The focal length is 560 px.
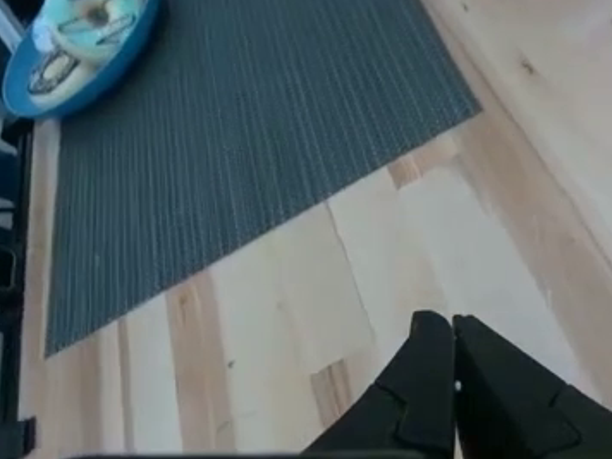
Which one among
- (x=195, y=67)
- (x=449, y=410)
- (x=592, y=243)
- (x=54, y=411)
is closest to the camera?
(x=449, y=410)

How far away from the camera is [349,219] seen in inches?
13.36

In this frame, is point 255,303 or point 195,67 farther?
point 195,67

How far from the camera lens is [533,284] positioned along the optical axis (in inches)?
10.16

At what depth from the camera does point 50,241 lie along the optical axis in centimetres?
50.7

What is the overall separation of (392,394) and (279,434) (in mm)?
249

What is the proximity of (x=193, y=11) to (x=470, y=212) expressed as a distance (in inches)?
14.89

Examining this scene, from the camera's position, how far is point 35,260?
508 mm

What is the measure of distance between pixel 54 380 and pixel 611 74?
16.44 inches

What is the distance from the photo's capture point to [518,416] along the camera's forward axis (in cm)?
6.3

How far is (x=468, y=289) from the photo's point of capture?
0.905ft

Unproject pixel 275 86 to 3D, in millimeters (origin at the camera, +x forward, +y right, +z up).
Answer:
(435, -21, 108)

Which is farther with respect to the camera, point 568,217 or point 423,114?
point 423,114

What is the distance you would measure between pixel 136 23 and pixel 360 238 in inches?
13.08

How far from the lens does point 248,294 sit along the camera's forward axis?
35.8cm

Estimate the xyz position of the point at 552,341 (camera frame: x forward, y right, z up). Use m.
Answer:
(0.241, 0.113, -0.052)

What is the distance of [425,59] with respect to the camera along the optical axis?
362 mm

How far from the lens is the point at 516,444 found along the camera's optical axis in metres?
0.06

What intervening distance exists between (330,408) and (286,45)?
288 mm

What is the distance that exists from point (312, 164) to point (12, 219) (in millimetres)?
332

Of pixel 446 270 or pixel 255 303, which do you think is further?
pixel 255 303

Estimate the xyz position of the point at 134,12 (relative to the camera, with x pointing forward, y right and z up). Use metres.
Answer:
(0.536, -0.151, 0.195)

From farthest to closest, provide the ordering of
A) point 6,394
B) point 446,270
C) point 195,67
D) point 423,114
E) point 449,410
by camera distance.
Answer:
point 195,67
point 6,394
point 423,114
point 446,270
point 449,410
